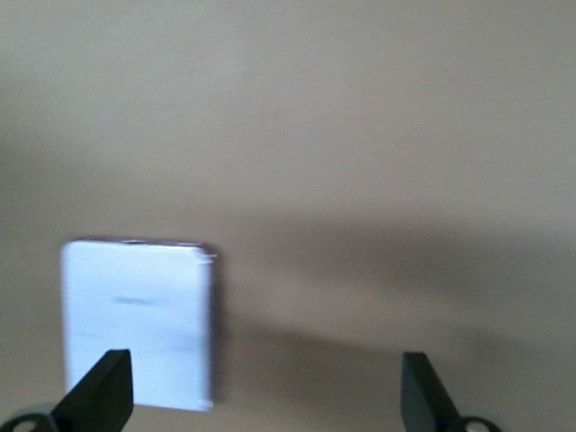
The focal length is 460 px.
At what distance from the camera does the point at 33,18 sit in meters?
0.233

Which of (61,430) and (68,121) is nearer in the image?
(61,430)

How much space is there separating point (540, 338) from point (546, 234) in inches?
2.10

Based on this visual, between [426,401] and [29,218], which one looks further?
[29,218]

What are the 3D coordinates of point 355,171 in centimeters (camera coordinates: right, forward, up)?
(3.4, 22.6, 2.2)

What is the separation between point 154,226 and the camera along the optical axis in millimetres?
242

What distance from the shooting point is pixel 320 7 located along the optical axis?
0.710 ft

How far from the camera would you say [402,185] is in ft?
0.738

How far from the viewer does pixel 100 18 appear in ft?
0.751

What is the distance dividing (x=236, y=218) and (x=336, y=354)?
0.087 metres

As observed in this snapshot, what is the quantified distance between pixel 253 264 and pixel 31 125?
13.7 cm

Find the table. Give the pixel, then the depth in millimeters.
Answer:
(394, 88), 218 millimeters

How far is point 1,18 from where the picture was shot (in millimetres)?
235

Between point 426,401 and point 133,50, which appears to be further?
point 133,50

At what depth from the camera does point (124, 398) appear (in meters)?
0.147

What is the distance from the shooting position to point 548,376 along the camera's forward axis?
23.1 centimetres

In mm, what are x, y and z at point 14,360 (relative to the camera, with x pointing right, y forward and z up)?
(-152, 262, -80)

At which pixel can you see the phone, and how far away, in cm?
[140, 321], 23.3 cm

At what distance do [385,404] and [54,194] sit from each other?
0.207 meters
